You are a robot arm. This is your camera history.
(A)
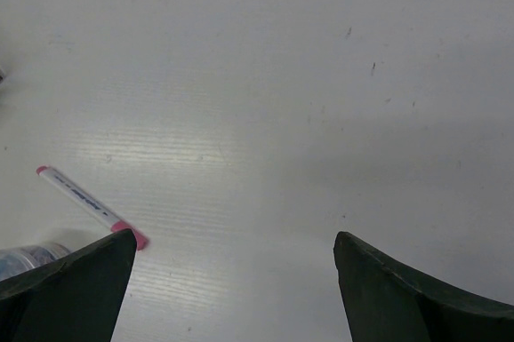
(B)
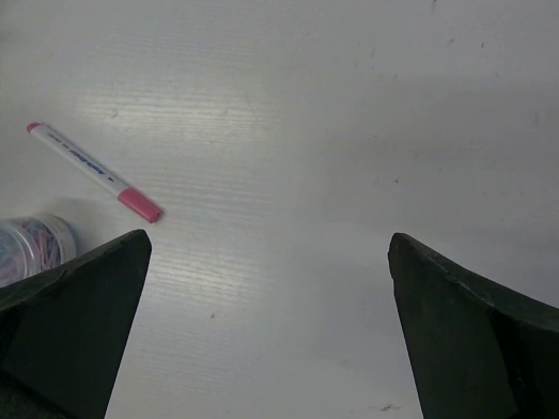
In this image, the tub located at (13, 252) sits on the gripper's left.
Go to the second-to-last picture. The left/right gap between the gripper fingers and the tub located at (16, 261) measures 0.175 metres left.
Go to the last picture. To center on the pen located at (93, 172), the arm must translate left.
